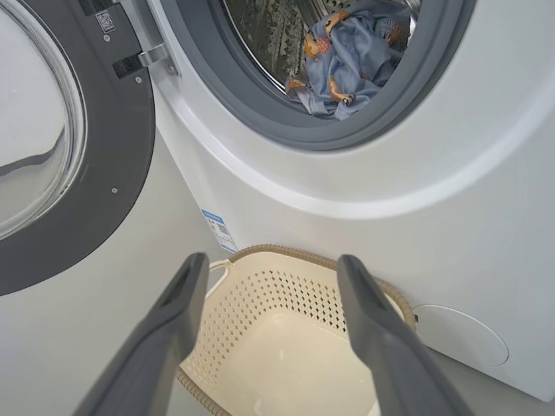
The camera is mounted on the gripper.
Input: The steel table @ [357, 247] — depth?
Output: Not in frame
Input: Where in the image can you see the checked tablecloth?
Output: Checked tablecloth not visible
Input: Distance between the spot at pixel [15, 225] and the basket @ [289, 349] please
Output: 424 millimetres
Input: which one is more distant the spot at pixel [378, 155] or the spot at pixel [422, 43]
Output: The spot at pixel [378, 155]
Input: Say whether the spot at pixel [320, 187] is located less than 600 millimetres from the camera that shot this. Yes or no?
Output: Yes
